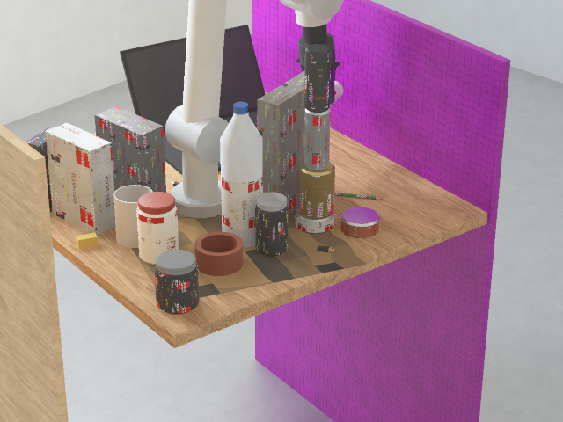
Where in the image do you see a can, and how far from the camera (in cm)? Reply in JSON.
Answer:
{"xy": [360, 222], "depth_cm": 294.4}

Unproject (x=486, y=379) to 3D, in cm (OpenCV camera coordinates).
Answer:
(59.9, 49.2, 402.2)

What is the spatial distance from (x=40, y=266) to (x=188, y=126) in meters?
0.683

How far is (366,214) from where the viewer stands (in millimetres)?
2979

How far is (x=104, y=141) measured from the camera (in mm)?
2907

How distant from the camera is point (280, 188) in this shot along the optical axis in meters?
2.982

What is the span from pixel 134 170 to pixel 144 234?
22.2cm

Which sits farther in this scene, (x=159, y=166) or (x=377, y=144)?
(x=377, y=144)

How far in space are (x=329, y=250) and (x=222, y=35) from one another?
0.504m

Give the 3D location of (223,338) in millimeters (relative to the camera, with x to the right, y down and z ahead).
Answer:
(-179, 388, 4210)

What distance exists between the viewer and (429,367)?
11.167ft

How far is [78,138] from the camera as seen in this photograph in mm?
2922

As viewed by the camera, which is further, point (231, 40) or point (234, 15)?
point (234, 15)

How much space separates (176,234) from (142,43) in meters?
3.249

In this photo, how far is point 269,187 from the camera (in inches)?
117.63

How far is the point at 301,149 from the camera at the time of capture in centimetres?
301.5

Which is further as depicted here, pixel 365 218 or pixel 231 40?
pixel 231 40

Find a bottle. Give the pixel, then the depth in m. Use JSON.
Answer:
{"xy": [241, 174], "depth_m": 2.838}

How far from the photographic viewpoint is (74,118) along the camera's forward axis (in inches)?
221.59
